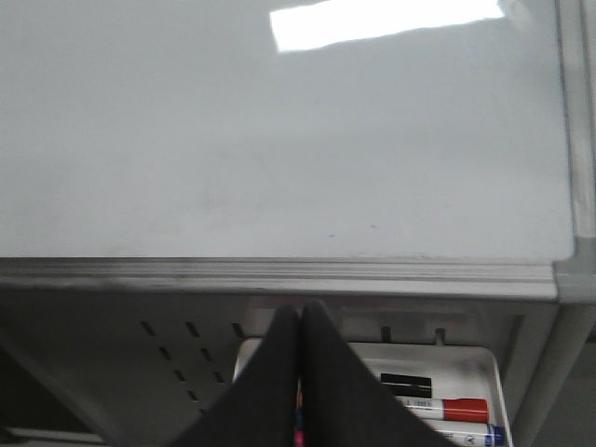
measured depth of the spot at (323, 318): 10.2 centimeters
the spot at (179, 88) camera depth: 26.2 centimeters
the spot at (312, 211) z-depth: 24.8 centimeters
distance between the spot at (163, 224) and the spot at (454, 172): 16.2 centimeters
